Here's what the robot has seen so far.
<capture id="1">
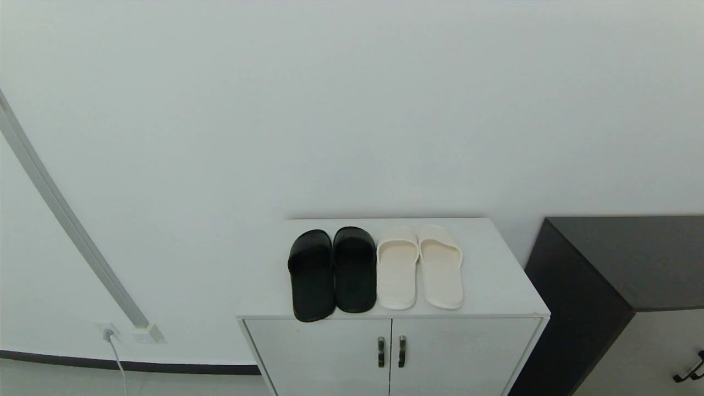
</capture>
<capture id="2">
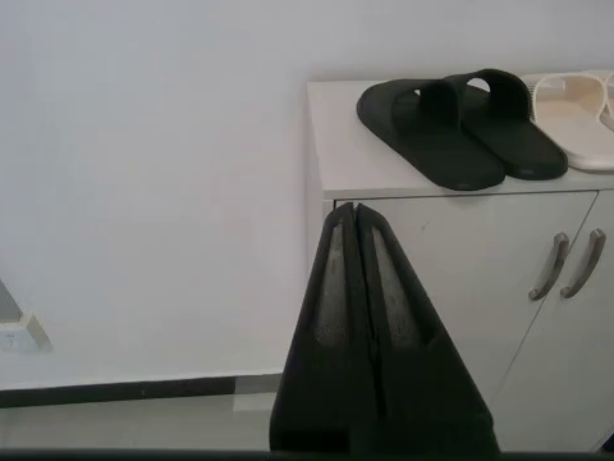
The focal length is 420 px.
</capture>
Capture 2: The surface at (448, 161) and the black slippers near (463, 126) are 68 mm apart.
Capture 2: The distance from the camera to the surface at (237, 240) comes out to 608 mm.
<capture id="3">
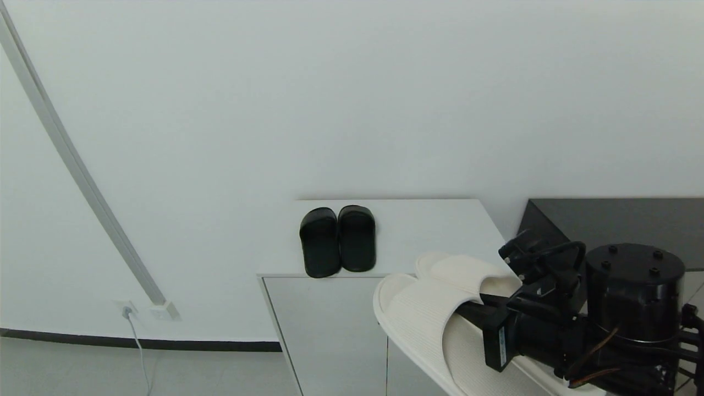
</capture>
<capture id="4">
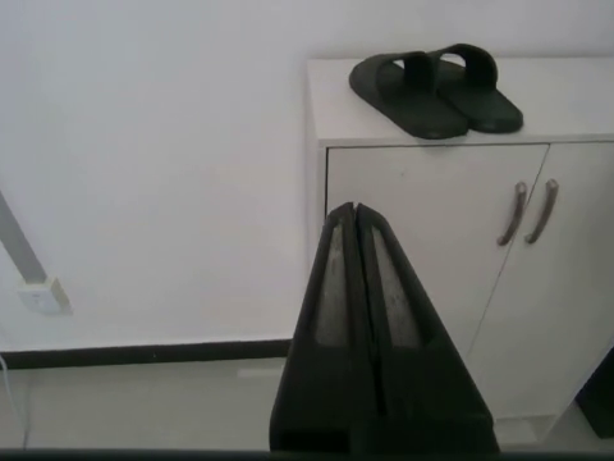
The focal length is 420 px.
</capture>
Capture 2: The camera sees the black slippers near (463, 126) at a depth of 350 mm.
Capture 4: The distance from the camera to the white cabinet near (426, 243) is 434 mm.
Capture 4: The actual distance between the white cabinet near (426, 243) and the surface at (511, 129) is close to 137 mm.
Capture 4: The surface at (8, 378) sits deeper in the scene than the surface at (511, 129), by 500 mm.
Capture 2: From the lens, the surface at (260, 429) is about 786 mm away.
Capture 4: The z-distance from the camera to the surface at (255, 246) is 722 mm.
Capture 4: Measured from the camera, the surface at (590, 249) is 457 mm away.
